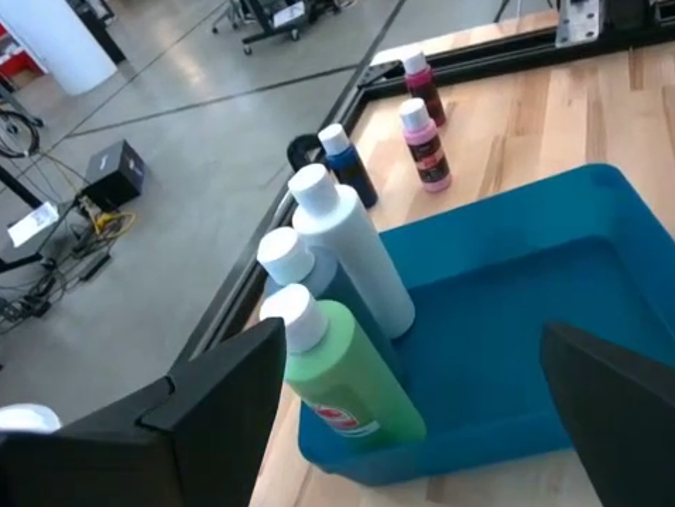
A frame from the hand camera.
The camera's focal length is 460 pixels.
What's the minimum gripper opening that fits around the green bottle at (x=338, y=374)?
a) 1.4 centimeters b) 2.5 centimeters c) 4.5 centimeters d) 8.3 centimeters

c

closer to camera: the pink bottle at (x=420, y=129) or the tray at (x=558, y=252)?
a) the pink bottle b) the tray

b

how far apart the pink bottle at (x=420, y=129) and the magenta bottle at (x=420, y=76)
a) 6.8 centimeters b) 13.1 centimeters c) 25.3 centimeters d) 48.7 centimeters

b

Judging from the image, how far is the tray at (x=558, y=252) from the tall white bottle at (x=332, y=223)?
a) 20.5 centimeters b) 11.2 centimeters

a

